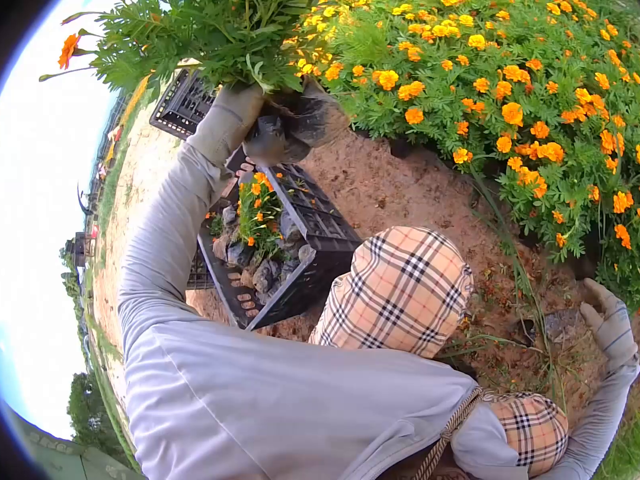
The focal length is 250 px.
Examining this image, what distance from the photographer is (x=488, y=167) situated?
42.2cm

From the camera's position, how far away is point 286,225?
2.096 ft

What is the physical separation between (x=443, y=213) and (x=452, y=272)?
1.354 feet

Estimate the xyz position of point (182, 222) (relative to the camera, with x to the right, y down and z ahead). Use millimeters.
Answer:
(-147, -19, 233)

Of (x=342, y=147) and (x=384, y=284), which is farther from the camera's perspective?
(x=342, y=147)

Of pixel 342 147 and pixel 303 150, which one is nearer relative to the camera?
pixel 303 150

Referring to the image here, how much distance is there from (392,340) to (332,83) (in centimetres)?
59.7

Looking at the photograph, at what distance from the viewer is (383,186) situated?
2.305 feet

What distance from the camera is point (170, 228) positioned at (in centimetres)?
22.4

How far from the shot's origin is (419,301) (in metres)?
0.251

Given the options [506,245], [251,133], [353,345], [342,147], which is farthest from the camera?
[342,147]

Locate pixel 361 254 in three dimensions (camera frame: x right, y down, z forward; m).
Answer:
(0.058, 0.020, 0.340)

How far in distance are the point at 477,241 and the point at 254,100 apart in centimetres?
58.7

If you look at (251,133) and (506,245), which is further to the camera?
(506,245)

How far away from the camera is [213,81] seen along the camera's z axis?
7.21 inches

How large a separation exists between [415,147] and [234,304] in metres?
0.709

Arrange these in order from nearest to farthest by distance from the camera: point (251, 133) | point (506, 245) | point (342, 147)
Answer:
point (251, 133) < point (506, 245) < point (342, 147)

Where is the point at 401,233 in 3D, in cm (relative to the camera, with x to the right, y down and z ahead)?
(9.6, -0.8, 28.4)

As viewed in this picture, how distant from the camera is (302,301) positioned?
721 millimetres

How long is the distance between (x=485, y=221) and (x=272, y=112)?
1.836 feet

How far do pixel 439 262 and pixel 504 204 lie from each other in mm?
444

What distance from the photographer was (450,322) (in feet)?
0.878

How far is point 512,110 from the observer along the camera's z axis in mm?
270
